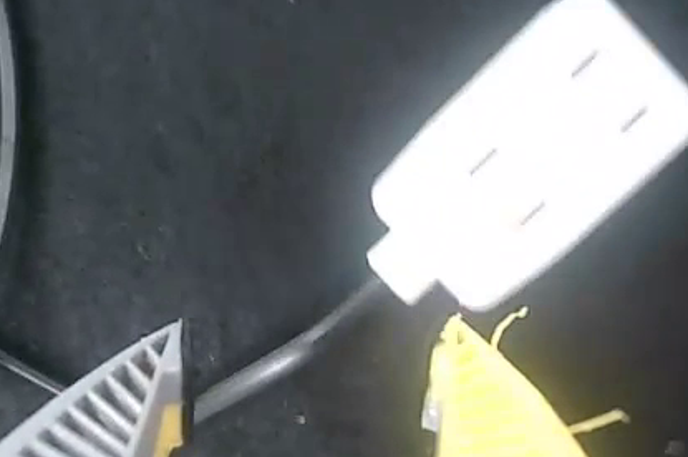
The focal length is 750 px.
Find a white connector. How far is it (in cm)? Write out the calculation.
Location: (576, 115)
Edge pixels: (386, 282), (650, 45)
Apparent size = √((650 - 386)² + (282 - 45)²) = 355 px
Actual size ≈ 5.8 cm
Distance = focal length × actual size / apparent size = 750 × 5.8 / 355 = 12.3 cm
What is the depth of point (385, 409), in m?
0.154
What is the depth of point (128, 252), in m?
0.153
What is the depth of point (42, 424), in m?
0.100
